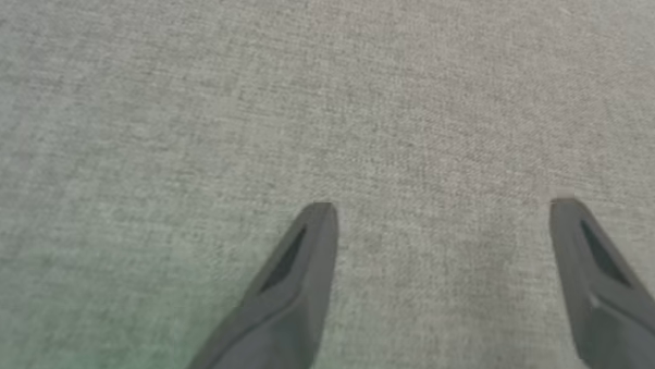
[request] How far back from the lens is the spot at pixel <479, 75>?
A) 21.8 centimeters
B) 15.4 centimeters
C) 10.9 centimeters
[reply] B)
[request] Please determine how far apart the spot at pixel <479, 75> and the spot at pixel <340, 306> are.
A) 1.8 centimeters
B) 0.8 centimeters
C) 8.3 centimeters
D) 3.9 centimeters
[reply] C)
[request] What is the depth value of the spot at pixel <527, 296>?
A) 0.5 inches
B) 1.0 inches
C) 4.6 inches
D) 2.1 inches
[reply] C)
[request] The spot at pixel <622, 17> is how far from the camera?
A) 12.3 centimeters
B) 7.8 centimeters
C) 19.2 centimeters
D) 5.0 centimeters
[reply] C)
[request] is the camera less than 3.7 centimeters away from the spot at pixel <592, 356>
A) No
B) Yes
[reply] A)
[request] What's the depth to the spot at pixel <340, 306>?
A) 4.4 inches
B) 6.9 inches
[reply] A)
